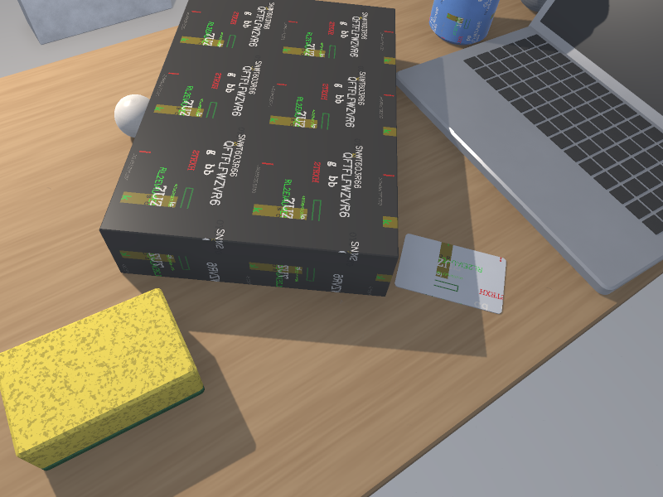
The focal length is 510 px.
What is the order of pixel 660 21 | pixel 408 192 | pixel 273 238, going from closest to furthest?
pixel 273 238 → pixel 408 192 → pixel 660 21

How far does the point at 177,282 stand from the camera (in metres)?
0.396

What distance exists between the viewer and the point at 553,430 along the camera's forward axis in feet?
3.755

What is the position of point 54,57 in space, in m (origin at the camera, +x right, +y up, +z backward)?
(-0.926, 0.638, -1.715)

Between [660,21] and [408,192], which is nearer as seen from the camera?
[408,192]

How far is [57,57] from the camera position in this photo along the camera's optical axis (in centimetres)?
171.7

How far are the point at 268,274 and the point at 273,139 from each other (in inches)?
4.27

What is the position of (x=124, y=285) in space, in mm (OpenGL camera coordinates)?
(-158, -28, -391)

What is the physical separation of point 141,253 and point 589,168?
401 millimetres

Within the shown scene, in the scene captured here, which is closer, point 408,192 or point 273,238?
point 273,238

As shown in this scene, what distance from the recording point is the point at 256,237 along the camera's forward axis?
35.4cm

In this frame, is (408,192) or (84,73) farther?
(84,73)

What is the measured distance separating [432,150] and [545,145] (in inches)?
4.29

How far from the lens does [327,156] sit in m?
0.402

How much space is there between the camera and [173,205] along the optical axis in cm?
36.4

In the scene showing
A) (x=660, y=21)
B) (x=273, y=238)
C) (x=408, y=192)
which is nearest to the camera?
(x=273, y=238)

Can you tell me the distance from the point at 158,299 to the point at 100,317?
0.122 ft

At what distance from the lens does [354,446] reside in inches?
13.32

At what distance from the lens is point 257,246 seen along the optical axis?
1.161 feet

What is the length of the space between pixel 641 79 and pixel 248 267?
0.449 meters

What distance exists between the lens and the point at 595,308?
411 mm

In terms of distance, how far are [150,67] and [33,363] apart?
13.34 inches

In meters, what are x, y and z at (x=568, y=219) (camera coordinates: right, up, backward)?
(0.206, 0.025, -0.445)
